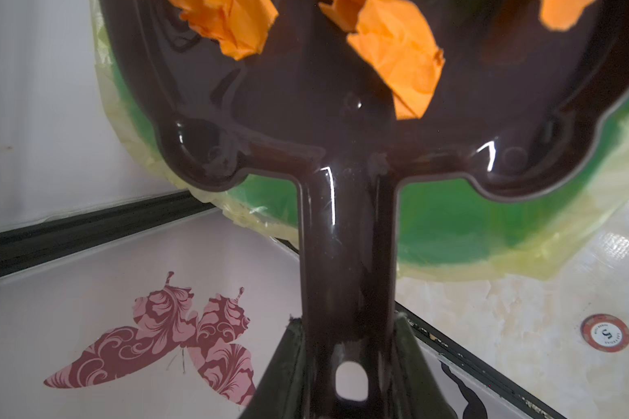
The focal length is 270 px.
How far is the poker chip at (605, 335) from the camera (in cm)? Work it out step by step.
Actual size ≈ 4.1 cm
Opposite edges: (605, 314), (605, 352)
Size in the image = 352 − 314 = 38 px
Depth = focal length × actual size / size in the image = 270 × 4.1 / 38 = 29.1 cm
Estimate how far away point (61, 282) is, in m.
0.28
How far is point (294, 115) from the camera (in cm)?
8.7
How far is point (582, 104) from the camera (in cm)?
7.5
